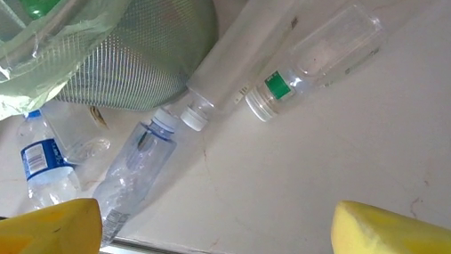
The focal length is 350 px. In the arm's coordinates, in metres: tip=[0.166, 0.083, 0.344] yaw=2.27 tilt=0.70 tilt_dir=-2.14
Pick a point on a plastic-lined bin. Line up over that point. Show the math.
Plastic-lined bin: at (17, 56)
Where the gripper would land: (284, 173)
Error right in the picture ≈ -0.125 m
Error up in the picture ≈ 0.069 m
Picture right, in the arm's axes = (cos(yaw), sin(yaw)) = (cos(2.27), sin(2.27)) = (-0.644, 0.765)
Picture up, in the arm's axes = (-sin(yaw), cos(yaw)) = (-0.765, -0.644)
Move = error right · picture right + error up · picture up = -0.125 · (-0.644, 0.765) + 0.069 · (-0.765, -0.644) = (0.028, -0.140) m
Target = tip + move = (0.166, 0.083) + (0.028, -0.140) = (0.194, -0.057) m
Length of the move = √(0.028² + (-0.140)²) = 0.143 m
Lined up to begin with (within 0.02 m)? 0.143 ≥ 0.02, so no
